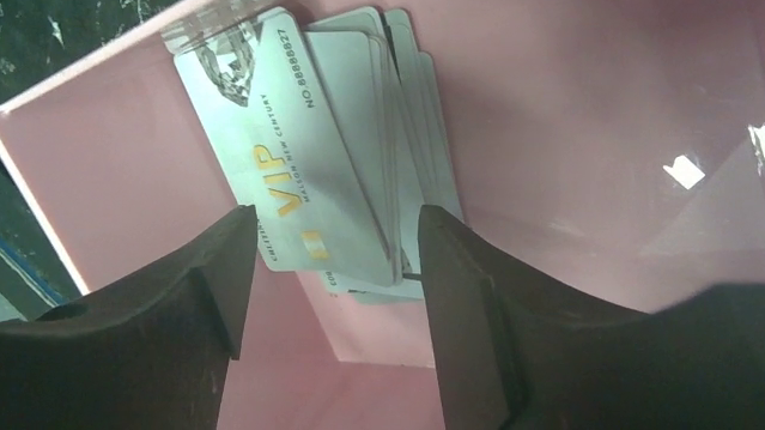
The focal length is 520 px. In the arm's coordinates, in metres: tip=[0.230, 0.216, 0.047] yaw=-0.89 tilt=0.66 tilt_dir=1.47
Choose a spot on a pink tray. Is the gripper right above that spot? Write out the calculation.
Pink tray: pixel (613, 35)
Going straight down, the gripper lands at: (353, 176)
Error right in the image ≈ 0.066 m
Error up in the image ≈ 0.051 m
Image right, in the arm's axes = (cos(yaw), sin(yaw)) = (cos(-0.89), sin(-0.89)) = (0.629, -0.777)
Image up, in the arm's axes = (-sin(yaw), cos(yaw)) = (0.777, 0.629)
Move = error right × image right + error up × image up = 0.066 × (0.629, -0.777) + 0.051 × (0.777, 0.629) = (0.081, -0.019) m
New position = tip + move = (0.230, 0.216) + (0.081, -0.019) = (0.311, 0.197) m
Distance to move = √(0.081² + (-0.019)²) = 0.083 m
Lined up (within 0.02 m)? 0.083 ≥ 0.02, so no
